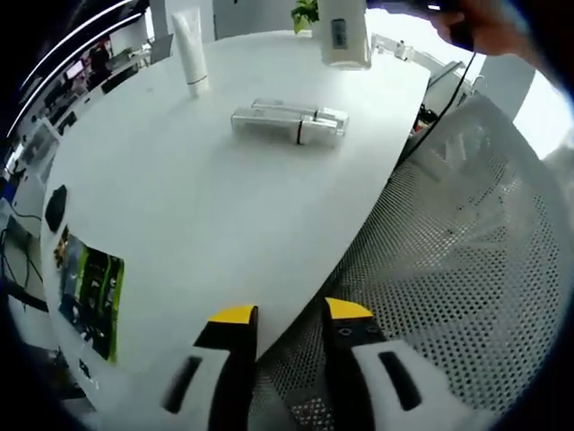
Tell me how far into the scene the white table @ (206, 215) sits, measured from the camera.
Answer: 0.161 meters
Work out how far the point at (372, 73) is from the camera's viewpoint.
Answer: 0.422 meters
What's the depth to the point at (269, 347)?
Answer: 0.114 meters
